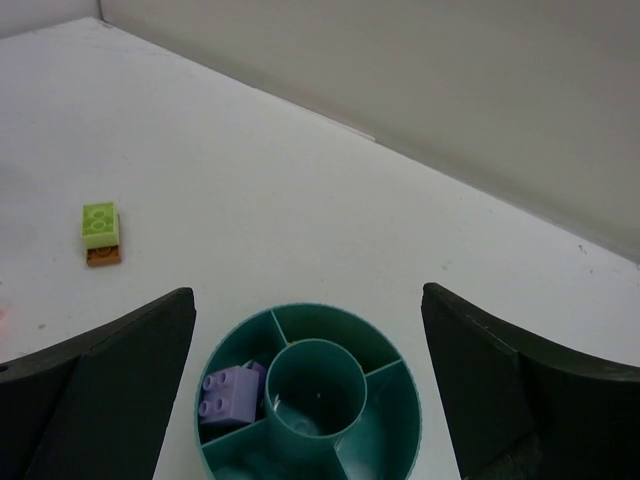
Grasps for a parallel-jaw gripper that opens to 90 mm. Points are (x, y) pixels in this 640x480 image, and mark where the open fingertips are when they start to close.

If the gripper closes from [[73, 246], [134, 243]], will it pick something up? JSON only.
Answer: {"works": true}

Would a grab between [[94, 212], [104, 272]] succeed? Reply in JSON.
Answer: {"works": true}

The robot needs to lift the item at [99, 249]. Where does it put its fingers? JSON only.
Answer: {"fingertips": [[76, 243], [132, 236]]}

